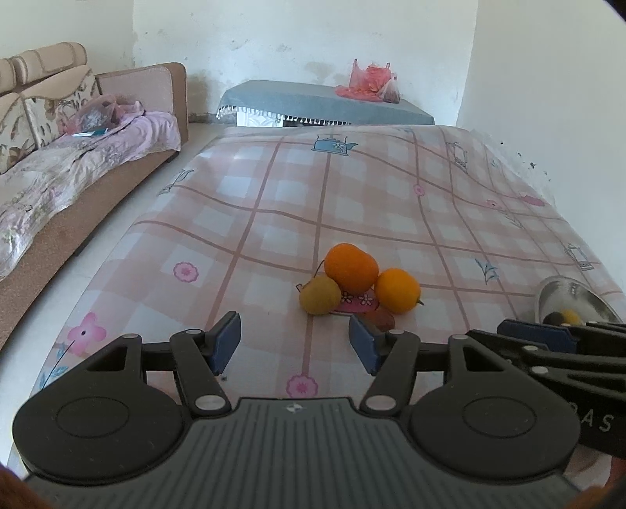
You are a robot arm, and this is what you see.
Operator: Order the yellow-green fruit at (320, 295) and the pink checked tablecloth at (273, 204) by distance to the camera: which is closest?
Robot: The yellow-green fruit is nearer.
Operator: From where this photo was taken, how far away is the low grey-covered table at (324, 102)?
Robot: Maybe 1.489 m.
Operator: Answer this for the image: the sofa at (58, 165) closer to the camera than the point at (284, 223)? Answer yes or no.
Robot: No.
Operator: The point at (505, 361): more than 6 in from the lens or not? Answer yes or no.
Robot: No.
